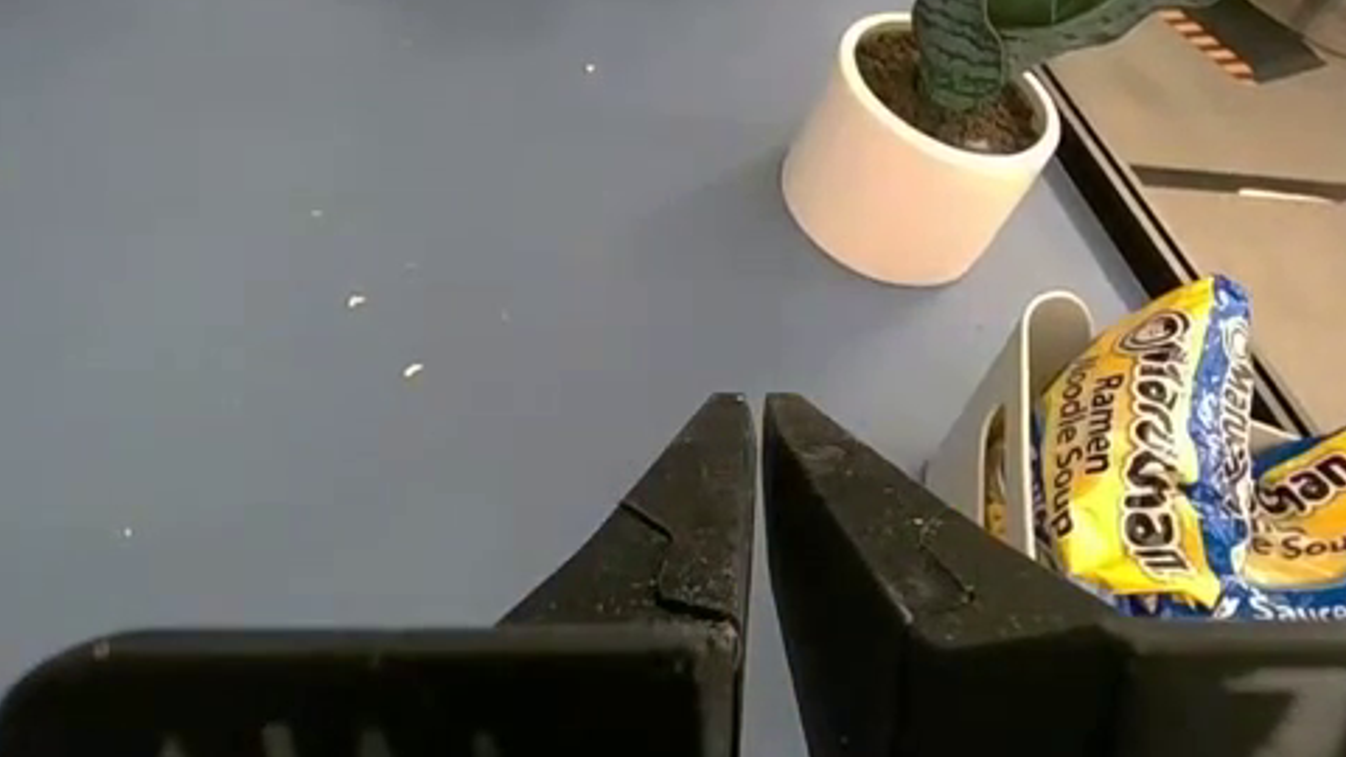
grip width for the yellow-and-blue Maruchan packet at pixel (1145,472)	0.058 meters.
